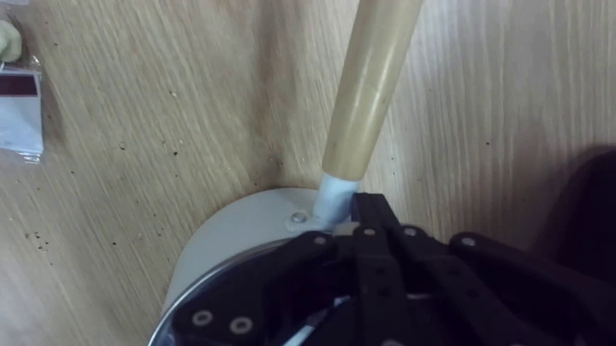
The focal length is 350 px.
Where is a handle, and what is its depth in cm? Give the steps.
Pixel: (386, 18)
Edge pixels: (341, 77), (393, 93)
Apparent size = √((393 - 341)² + (93 - 77)²) = 54 px
Real size ≈ 2.2 cm
Depth = focal length · real size / apparent size = 350 · 2.2 / 54 = 14.3 cm
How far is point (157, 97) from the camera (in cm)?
21.5
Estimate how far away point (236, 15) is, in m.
0.210
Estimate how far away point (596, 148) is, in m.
0.281
